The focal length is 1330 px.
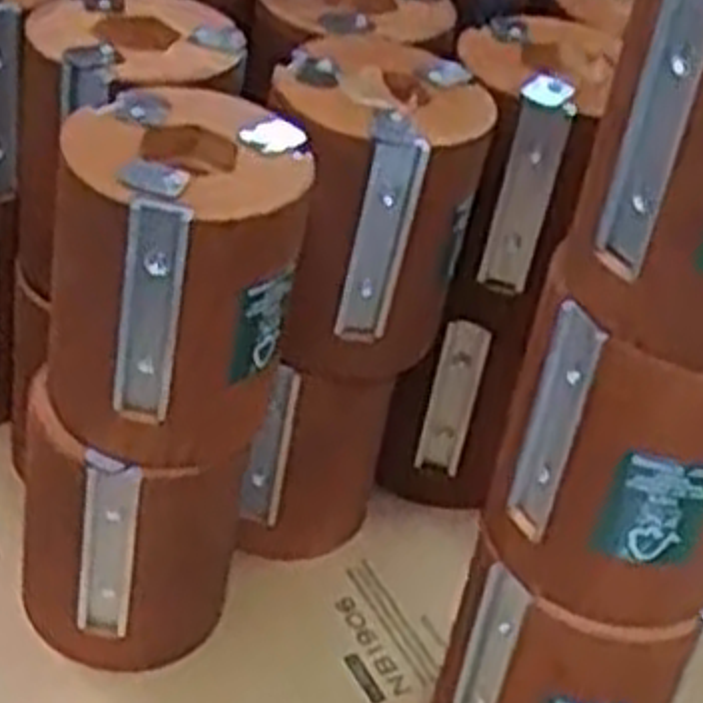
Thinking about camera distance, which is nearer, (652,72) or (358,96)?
(652,72)

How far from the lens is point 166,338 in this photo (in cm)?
41.6

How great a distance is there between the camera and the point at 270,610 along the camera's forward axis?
0.534 meters

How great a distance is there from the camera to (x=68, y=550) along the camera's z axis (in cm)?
47.7

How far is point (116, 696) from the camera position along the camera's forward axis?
497mm

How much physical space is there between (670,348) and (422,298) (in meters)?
0.141

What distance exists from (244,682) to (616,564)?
0.167 metres

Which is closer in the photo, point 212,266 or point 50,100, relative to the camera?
point 212,266

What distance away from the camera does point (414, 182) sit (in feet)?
1.496

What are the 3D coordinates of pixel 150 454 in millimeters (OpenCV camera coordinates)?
(-67, 34, 439)

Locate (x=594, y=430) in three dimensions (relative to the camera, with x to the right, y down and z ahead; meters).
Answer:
(0.070, 0.023, 0.393)

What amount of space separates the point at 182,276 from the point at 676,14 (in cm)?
15.8

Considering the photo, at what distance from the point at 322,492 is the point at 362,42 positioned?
0.596 ft

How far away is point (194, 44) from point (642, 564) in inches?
9.52

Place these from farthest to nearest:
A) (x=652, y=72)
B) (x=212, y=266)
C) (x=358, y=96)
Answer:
(x=358, y=96) > (x=212, y=266) > (x=652, y=72)

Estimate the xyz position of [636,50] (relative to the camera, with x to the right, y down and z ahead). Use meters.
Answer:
(0.074, -0.079, 0.352)

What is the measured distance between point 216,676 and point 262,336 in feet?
0.507

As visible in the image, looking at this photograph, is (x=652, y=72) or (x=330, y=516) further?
(x=330, y=516)

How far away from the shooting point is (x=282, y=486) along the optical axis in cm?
53.7

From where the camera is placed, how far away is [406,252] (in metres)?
0.474

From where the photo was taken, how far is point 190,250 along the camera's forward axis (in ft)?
1.284

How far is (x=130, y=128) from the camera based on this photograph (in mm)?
420

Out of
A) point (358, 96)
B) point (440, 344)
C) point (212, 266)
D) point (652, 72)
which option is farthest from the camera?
point (440, 344)
